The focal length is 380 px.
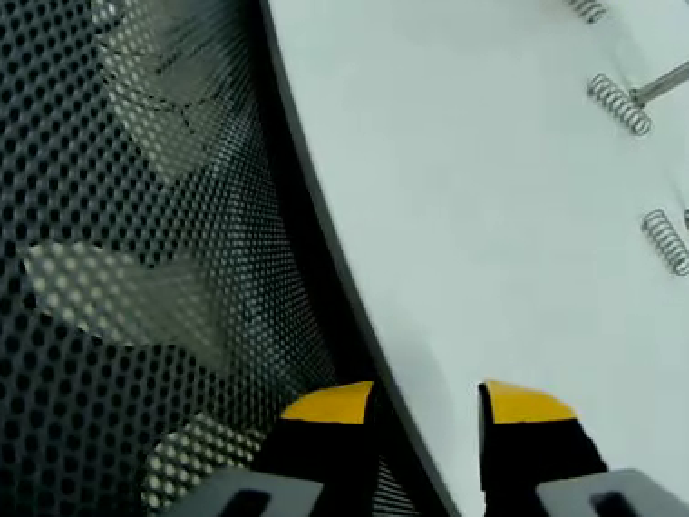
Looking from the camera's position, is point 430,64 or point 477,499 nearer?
point 477,499

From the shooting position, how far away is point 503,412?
0.09 m

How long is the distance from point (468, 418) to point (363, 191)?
102 millimetres

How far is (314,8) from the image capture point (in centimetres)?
15.0

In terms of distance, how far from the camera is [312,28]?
0.15 metres

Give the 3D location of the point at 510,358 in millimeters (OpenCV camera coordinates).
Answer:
(69, 45, 151)

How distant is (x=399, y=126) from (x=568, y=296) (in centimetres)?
11.4

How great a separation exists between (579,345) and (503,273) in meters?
0.06

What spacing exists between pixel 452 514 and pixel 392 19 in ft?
0.77

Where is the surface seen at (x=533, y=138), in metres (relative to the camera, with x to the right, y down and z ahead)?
(0.095, -0.060, 0.169)

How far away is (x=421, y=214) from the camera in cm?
15.0

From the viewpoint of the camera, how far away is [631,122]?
18.6cm

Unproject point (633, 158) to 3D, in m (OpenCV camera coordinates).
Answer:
(0.185, -0.061, 0.189)

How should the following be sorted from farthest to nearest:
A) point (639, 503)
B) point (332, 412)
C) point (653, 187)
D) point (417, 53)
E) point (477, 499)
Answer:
point (653, 187)
point (417, 53)
point (477, 499)
point (332, 412)
point (639, 503)

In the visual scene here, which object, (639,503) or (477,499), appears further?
(477,499)

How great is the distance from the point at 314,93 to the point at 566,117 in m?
0.14

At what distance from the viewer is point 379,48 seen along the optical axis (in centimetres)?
15.5

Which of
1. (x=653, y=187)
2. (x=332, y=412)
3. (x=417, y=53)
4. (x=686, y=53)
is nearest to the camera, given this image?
(x=332, y=412)

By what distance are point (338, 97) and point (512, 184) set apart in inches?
3.48

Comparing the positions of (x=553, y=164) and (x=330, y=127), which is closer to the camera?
(x=330, y=127)

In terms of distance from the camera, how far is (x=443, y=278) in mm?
148

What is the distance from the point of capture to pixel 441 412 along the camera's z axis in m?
0.14

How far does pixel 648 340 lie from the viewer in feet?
0.57
